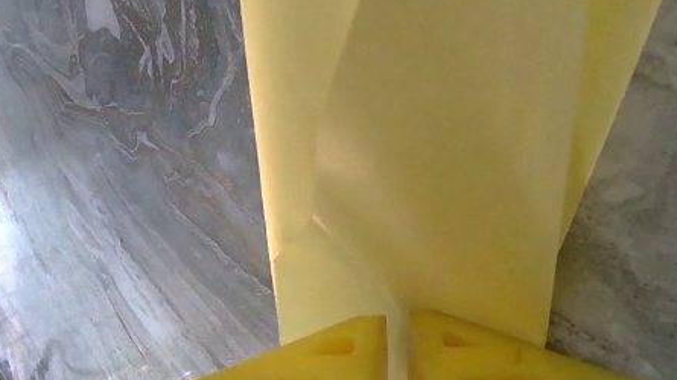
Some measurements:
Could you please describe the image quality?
Slightly soft, with glare at the left

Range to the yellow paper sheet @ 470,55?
about 2.9 in

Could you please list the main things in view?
Folded yellow sheet, yellow gripper fingers, grey marbled surface

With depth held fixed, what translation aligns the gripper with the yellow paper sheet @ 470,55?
0.3 in to the right, then 1.9 in up

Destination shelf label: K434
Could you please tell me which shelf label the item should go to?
K434

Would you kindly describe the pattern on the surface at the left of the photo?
It has swirling, streaky veins like marble.

